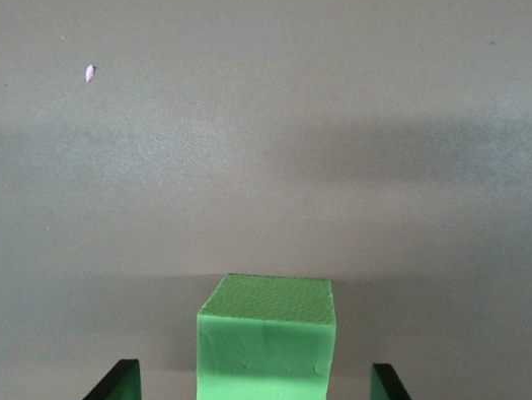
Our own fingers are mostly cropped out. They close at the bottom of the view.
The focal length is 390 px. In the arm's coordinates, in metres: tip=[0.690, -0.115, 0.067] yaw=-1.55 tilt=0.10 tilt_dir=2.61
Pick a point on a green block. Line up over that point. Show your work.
Green block: pixel (268, 329)
Spot straight below the gripper: (259, 368)
Error right in the image ~ 0.004 m
Error up in the image ~ 0.019 m
Image right, in the arm's axes = (cos(yaw), sin(yaw)) = (cos(-1.55), sin(-1.55)) = (0.021, -1.000)
Image up, in the arm's axes = (-sin(yaw), cos(yaw)) = (1.000, 0.021)
Move = error right * image right + error up * image up = 0.004 * (0.021, -1.000) + 0.019 * (1.000, 0.021) = (0.019, -0.004) m
Target = tip + move = (0.690, -0.115) + (0.019, -0.004) = (0.709, -0.119) m
Distance to move = sqrt(0.019**2 + (-0.004)**2) = 0.019 m
Lined up to begin with (within 0.02 m)? 0.019 < 0.02, so yes
